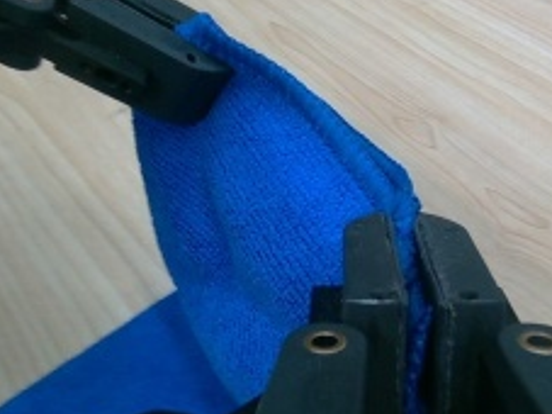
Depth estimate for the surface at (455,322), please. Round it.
About 7 cm from the camera.
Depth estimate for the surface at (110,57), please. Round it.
About 14 cm from the camera.
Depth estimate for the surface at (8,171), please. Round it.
About 32 cm from the camera.
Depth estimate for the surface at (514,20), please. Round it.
About 34 cm from the camera.
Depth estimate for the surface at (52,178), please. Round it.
About 31 cm from the camera.
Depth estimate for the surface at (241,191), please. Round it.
About 14 cm from the camera.
